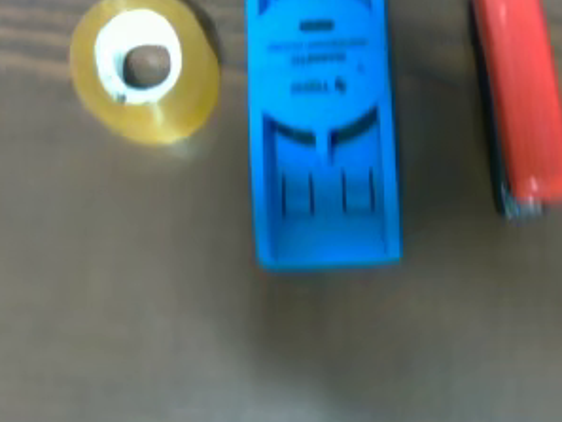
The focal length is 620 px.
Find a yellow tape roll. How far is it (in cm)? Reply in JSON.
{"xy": [144, 65], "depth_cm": 24.8}
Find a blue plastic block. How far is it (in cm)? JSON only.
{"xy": [328, 95], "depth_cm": 21.7}
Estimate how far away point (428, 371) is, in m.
0.227
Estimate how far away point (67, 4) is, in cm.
25.4
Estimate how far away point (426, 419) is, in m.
0.224
